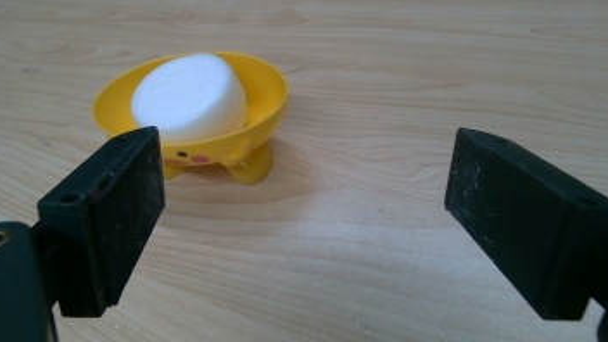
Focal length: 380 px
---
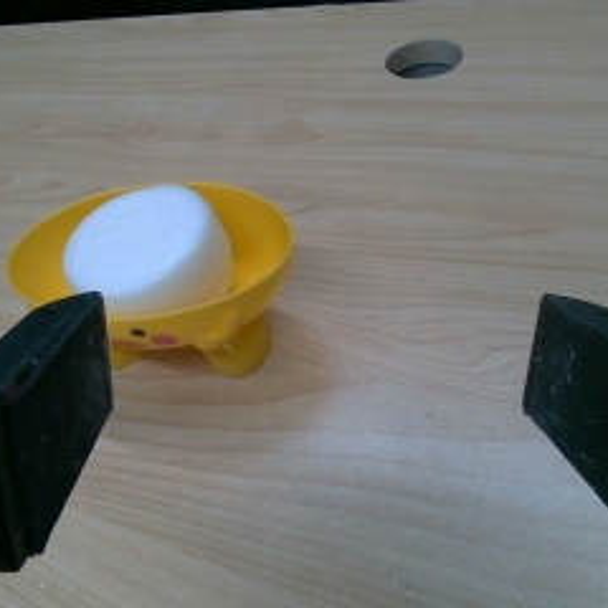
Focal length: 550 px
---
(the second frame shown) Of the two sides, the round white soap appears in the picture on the left.
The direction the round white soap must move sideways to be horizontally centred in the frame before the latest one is right.
